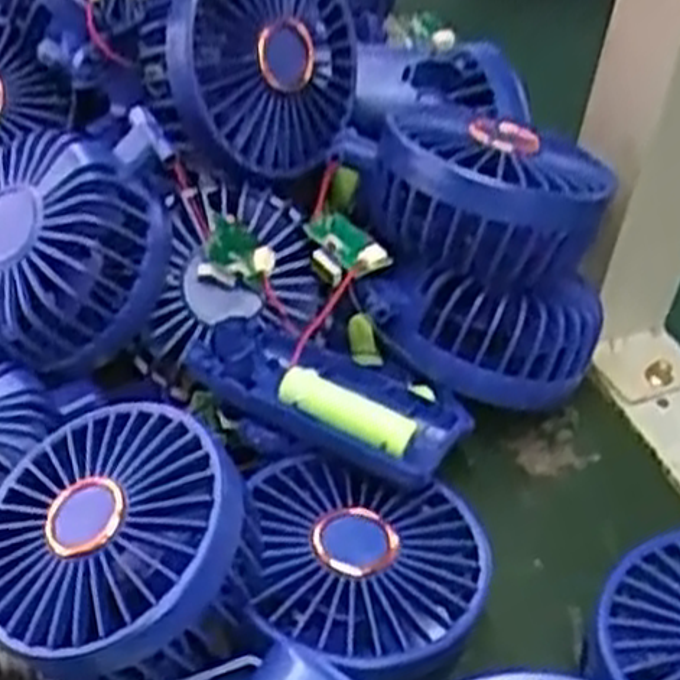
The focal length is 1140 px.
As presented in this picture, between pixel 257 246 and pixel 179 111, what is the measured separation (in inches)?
2.37

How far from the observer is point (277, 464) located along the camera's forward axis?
0.390 metres

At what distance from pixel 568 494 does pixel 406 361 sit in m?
0.083

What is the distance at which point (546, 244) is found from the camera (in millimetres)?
434

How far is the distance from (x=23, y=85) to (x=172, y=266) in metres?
0.138

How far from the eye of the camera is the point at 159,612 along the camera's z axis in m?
0.304

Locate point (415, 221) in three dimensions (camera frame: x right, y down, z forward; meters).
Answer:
(0.027, -0.043, 0.439)

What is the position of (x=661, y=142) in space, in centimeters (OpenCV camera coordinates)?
(11.8, -7.2, 44.9)

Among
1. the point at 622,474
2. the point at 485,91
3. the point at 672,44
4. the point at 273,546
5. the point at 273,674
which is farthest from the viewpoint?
the point at 485,91

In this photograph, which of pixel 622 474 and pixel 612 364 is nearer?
pixel 622 474

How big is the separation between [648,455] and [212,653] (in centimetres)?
21.9

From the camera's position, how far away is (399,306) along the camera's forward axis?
0.456 metres

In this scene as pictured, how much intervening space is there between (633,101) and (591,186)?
1.63 inches

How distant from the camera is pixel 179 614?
1.010ft

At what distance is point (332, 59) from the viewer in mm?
494

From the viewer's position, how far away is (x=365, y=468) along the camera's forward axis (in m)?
0.386

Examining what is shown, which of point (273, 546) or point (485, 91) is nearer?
point (273, 546)

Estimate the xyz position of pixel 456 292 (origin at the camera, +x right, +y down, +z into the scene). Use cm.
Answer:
(4.4, -1.7, 44.3)

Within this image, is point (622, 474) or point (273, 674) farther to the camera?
point (622, 474)

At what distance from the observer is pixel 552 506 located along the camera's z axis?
0.453 m

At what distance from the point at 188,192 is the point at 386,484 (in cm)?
15.6

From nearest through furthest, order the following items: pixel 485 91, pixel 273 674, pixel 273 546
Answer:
1. pixel 273 674
2. pixel 273 546
3. pixel 485 91

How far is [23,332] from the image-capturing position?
1.302 ft
